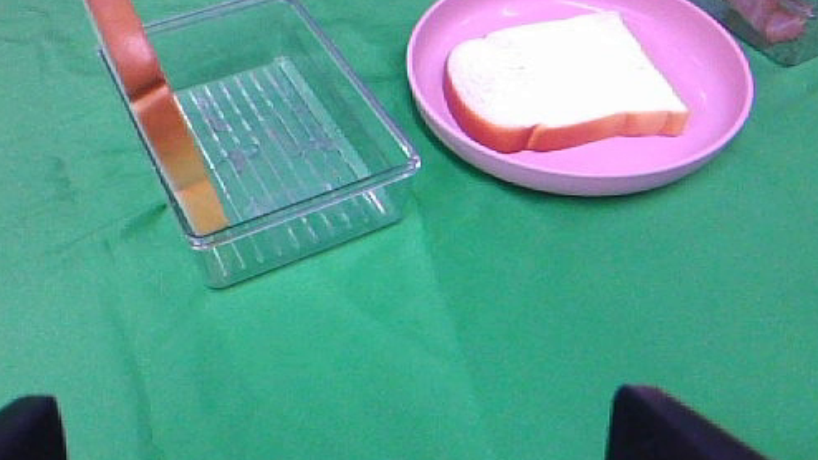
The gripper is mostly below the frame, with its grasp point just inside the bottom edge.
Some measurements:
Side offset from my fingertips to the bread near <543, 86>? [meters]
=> right 0.137 meters
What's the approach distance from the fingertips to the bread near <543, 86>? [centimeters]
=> 40.6 centimeters
